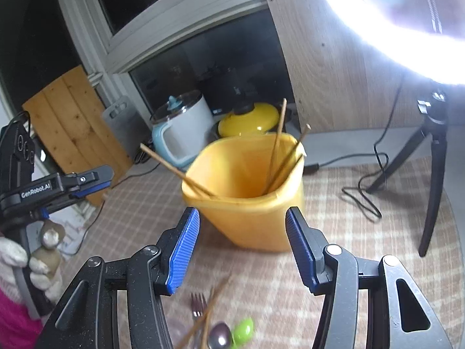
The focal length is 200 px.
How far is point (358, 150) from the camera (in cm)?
37.2
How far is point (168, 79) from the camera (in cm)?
64.1
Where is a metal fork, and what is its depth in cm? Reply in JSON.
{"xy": [197, 298], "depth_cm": 24.7}
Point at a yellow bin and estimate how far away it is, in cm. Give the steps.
Pixel: (232, 166)
Endpoints: (242, 247), (243, 135)
Apparent span = √((243 - 242)² + (247 - 135)²) = 112 px
True span ≈ 16.3 cm
Depth = focal length × true span / apparent span = 200 × 16.3 / 112 = 29.1 cm
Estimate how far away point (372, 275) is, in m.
0.06
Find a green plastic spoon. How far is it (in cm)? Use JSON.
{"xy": [243, 332], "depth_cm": 18.7}
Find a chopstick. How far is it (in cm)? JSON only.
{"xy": [194, 184], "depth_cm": 24.9}
